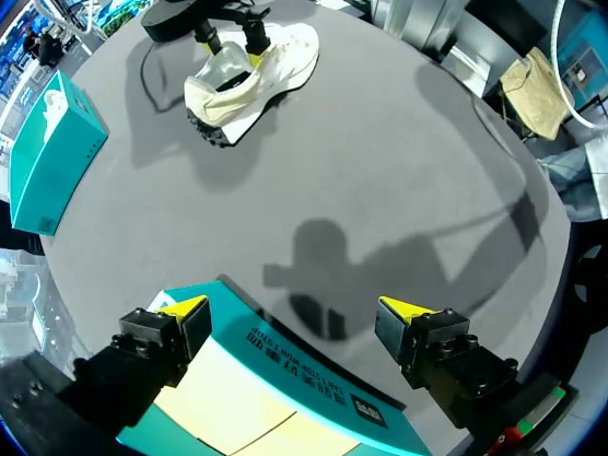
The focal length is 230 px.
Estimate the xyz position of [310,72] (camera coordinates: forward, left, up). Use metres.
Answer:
(0.334, -0.010, 0.267)

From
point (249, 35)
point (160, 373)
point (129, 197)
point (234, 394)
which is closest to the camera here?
point (160, 373)

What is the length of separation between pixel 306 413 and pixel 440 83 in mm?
573

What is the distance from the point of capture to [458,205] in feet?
1.038

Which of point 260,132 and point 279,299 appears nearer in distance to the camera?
point 279,299

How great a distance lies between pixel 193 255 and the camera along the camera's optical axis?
309mm

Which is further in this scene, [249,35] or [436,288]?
[436,288]

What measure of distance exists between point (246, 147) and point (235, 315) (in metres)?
0.240

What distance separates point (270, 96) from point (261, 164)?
116 mm

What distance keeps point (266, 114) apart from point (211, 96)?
113 mm

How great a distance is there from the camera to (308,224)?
315 millimetres

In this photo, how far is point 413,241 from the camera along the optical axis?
31.0 centimetres

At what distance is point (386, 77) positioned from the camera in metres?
0.351

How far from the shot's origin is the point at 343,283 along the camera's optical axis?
0.996 ft

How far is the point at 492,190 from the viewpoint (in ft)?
1.047

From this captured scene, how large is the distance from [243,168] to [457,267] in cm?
36.5

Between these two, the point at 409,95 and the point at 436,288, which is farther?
the point at 409,95

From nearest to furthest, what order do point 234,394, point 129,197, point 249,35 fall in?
point 249,35 → point 234,394 → point 129,197

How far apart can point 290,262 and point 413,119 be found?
12.37 inches

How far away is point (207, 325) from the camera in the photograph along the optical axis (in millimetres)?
103

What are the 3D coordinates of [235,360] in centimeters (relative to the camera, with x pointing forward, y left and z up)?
(15.8, 5.4, -10.7)

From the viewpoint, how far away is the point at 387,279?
0.995 ft

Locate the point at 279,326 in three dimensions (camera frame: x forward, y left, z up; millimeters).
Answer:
(295, 33, -134)
